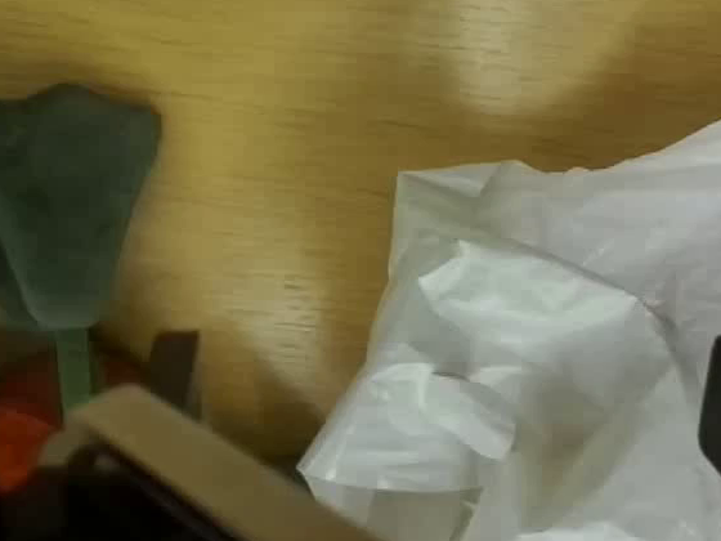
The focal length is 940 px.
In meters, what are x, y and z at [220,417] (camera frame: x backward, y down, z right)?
(-0.364, 0.057, -0.054)

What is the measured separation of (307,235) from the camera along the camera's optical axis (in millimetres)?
335

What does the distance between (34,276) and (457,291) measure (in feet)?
0.433

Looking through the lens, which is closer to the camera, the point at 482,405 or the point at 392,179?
the point at 482,405

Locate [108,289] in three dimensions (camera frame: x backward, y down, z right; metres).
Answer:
(-0.302, 0.006, -0.082)

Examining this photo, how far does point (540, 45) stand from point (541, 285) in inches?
3.79

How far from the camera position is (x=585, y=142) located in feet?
1.076

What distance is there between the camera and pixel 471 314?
0.858ft

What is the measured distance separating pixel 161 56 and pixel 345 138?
0.068 m

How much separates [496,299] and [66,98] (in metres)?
0.146

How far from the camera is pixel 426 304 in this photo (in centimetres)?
26.2

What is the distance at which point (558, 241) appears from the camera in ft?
1.030

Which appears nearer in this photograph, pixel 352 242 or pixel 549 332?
pixel 549 332

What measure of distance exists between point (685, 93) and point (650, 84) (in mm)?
12

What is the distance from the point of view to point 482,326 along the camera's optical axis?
262 mm

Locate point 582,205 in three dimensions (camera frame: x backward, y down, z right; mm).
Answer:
(-315, -21, 72)

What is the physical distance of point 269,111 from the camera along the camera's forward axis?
0.315m

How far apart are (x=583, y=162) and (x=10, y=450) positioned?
8.37 inches

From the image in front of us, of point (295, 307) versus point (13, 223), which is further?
point (295, 307)

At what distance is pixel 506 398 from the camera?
10.29 inches

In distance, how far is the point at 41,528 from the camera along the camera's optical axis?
10.5 centimetres
